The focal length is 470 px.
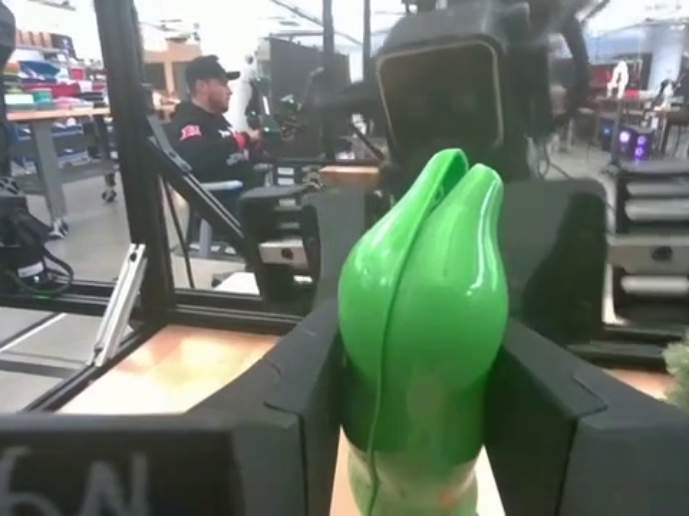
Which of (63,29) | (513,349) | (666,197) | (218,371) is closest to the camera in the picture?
(513,349)

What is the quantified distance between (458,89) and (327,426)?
138 millimetres

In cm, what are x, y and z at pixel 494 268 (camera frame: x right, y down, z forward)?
(2.6, 0.2, 7.9)

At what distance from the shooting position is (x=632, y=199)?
0.158 meters

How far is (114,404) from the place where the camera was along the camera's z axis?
458 mm

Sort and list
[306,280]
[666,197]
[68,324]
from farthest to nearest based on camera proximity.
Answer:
[68,324] > [306,280] > [666,197]

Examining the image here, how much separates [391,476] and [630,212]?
12.9 cm

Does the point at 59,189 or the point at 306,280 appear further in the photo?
the point at 59,189

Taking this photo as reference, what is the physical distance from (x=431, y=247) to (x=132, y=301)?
553 mm

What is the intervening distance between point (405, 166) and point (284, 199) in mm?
56

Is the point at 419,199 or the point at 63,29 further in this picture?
the point at 63,29

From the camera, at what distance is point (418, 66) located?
172 millimetres

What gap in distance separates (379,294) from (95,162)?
14.745ft

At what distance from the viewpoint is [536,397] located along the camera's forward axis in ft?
0.232

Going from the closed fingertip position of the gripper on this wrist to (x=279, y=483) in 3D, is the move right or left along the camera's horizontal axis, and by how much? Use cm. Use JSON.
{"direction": "left", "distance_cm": 2.1}

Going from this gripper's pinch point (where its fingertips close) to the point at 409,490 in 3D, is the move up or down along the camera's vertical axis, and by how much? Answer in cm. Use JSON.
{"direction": "down", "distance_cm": 2.6}

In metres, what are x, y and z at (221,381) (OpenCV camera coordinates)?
(-0.127, 0.129, 0.487)

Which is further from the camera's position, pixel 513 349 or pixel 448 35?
pixel 448 35

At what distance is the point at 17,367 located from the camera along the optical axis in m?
2.080

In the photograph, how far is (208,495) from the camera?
0.036 m

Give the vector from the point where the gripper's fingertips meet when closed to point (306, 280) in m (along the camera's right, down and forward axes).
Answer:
(-0.032, -0.007, 0.113)

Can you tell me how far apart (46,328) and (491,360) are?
284.0 centimetres

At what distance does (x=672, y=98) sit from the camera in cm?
437.7

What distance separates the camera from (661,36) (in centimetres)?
428.4

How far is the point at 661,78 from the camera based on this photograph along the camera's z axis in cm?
436.5

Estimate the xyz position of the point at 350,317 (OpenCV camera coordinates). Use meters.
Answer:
(0.001, 0.010, 0.081)

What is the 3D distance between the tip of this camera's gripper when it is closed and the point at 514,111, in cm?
11.1
